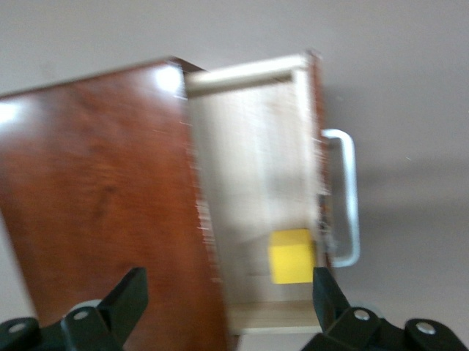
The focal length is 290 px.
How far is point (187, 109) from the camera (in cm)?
27.8
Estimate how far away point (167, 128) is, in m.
0.279
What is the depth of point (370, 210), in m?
0.468
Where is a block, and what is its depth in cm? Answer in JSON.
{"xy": [292, 255], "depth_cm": 29.8}
